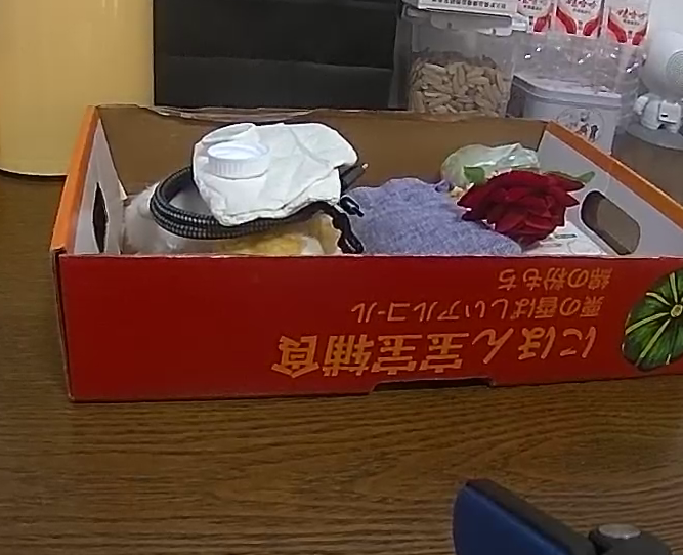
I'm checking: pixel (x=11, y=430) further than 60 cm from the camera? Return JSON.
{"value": false}
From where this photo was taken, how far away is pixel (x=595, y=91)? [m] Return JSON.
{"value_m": 0.728}
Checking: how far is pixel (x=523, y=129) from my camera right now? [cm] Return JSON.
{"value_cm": 53.8}
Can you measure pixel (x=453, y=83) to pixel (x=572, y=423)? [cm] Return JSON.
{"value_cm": 43.6}
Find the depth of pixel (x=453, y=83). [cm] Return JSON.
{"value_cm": 69.3}
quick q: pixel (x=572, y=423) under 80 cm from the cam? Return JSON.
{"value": true}
